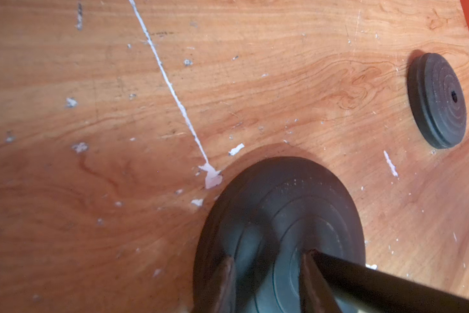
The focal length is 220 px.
My fingers vs the round black ribbed disc located at (x=279, y=223): how far apart, left to right, in meters? Return JSON. Positive means right.

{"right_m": 0.008}

How far forward until the jaws are level with the round black ribbed disc located at (x=279, y=223), in meters? Return JSON.

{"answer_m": 0.019}

